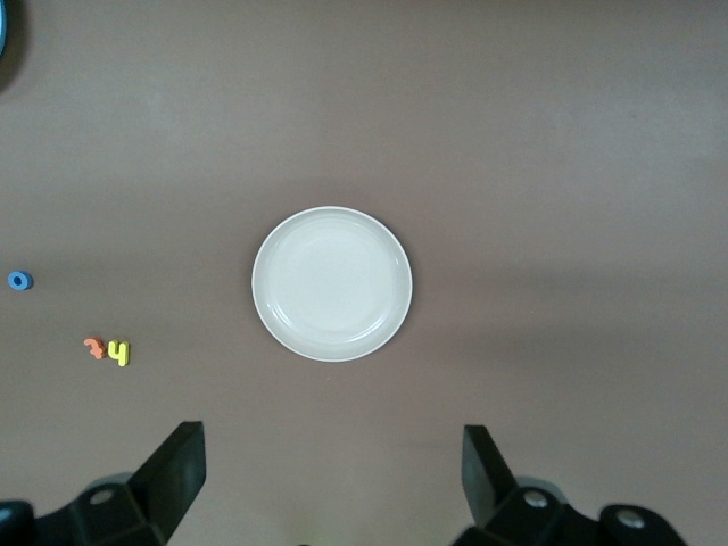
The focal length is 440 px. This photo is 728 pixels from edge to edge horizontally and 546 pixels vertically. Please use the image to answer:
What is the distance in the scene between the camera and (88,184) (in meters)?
0.547

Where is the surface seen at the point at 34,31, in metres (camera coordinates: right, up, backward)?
(-0.386, 0.283, -0.509)

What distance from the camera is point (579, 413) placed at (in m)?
0.607

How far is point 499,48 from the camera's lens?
507 mm

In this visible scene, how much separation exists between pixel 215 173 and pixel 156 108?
10.1 centimetres

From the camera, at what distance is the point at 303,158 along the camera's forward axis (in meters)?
0.538

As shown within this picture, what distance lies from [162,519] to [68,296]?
575 millimetres

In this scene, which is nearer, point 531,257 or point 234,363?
point 531,257

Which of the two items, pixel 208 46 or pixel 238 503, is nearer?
pixel 208 46

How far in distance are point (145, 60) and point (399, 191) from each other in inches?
13.33

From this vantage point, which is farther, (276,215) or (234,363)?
(234,363)

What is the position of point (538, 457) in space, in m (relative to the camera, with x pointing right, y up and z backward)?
(0.244, -0.261, -0.622)

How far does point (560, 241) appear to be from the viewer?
555 millimetres

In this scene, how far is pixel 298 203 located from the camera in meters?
0.550

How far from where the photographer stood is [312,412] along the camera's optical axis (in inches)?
24.14

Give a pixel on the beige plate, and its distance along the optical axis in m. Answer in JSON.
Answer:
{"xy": [331, 283], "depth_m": 0.567}

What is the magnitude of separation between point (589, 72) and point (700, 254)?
271mm

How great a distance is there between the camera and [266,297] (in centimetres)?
56.3
